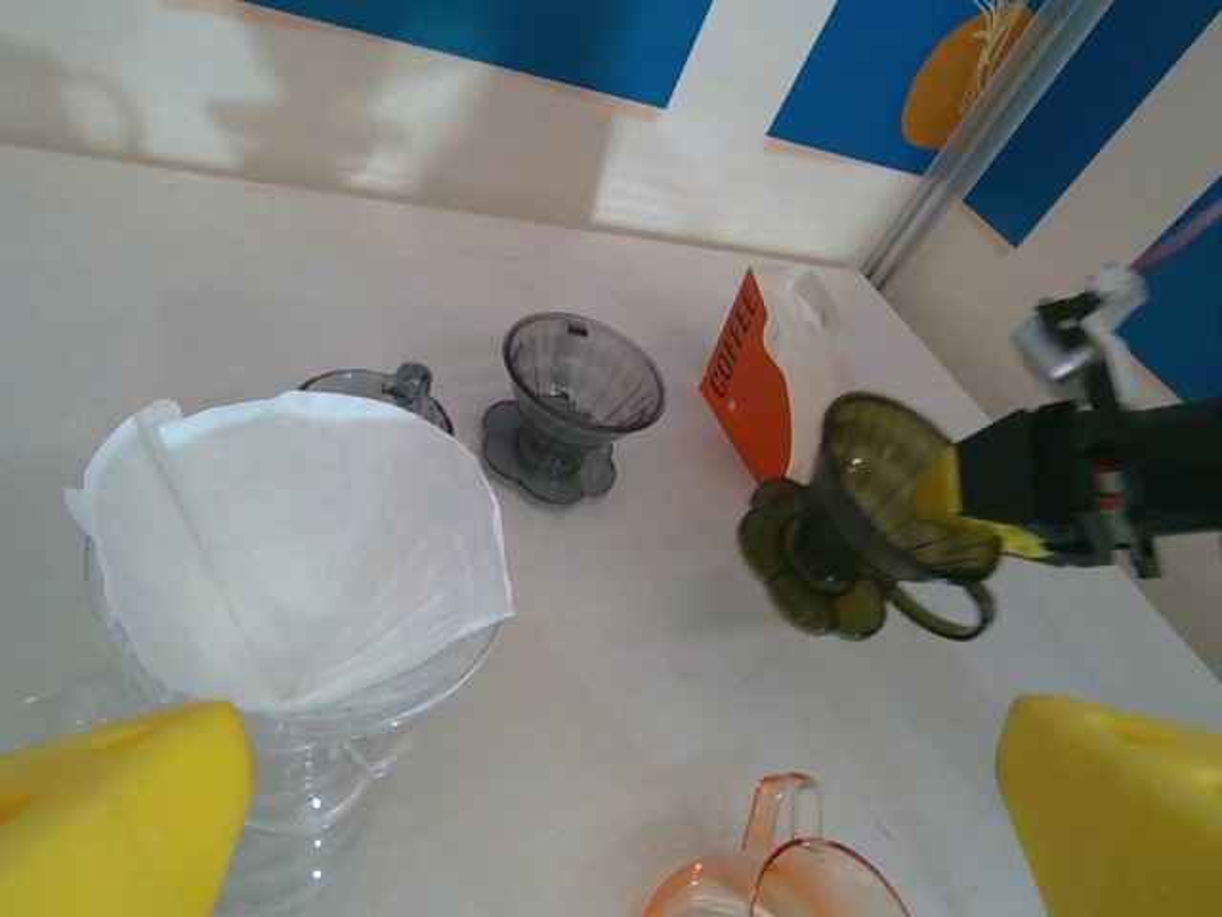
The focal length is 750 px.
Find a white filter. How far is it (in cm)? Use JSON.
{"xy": [298, 543], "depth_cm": 23.3}
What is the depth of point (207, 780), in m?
0.085
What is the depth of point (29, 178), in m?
0.506
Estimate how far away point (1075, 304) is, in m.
0.355
